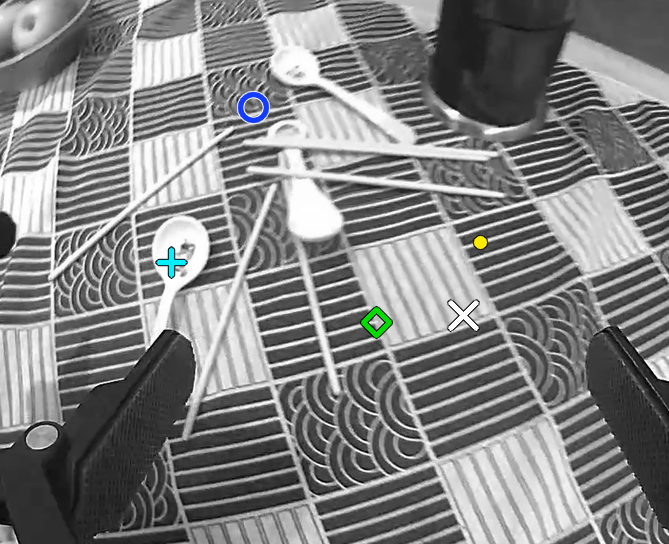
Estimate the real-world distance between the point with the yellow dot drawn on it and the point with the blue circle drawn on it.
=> 221 mm
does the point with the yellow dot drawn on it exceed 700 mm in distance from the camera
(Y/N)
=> N
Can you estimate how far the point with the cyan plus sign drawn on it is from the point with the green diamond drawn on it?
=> 145 mm
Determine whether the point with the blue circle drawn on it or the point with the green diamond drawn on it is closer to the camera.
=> The point with the green diamond drawn on it
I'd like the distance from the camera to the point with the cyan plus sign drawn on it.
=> 325 mm
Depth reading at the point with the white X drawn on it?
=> 304 mm
